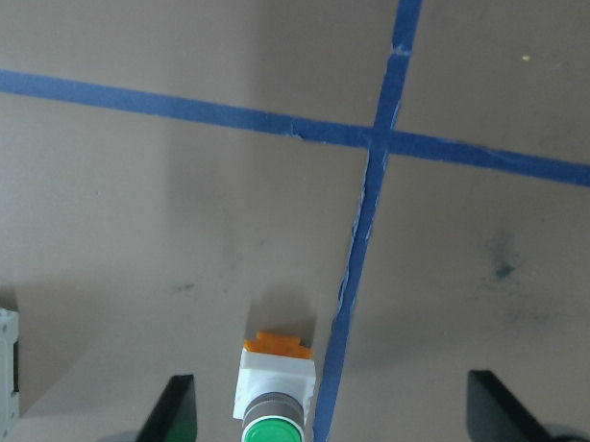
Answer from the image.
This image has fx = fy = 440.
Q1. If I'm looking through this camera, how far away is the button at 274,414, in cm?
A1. 18.9 cm

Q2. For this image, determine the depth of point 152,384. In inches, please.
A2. 9.9 in

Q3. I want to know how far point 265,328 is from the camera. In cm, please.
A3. 24.2 cm

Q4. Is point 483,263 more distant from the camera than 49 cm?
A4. no

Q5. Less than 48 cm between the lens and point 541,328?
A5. yes

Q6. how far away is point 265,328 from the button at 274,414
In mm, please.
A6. 59 mm

